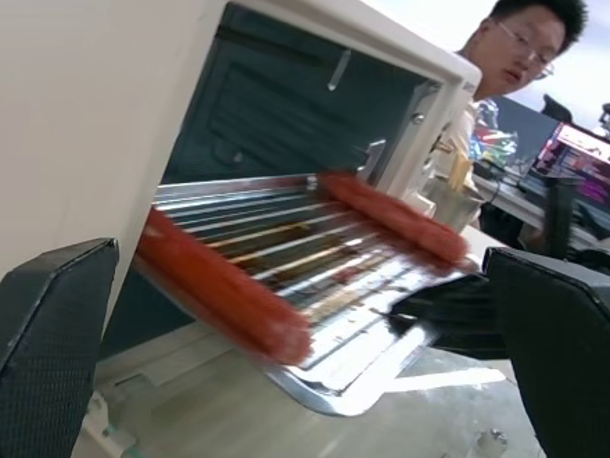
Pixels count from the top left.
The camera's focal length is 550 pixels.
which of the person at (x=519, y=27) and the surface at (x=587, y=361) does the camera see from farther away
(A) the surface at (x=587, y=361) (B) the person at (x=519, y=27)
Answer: B
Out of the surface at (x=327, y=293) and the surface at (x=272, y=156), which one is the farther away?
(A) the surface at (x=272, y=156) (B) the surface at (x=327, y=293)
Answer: A
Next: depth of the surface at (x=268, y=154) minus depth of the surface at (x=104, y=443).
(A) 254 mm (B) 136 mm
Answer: A
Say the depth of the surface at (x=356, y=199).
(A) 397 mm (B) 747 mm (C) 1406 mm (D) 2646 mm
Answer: A
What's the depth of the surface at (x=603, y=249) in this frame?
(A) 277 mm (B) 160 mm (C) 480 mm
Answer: A
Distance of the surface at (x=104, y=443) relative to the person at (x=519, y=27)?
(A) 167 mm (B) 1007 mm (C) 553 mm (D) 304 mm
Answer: B
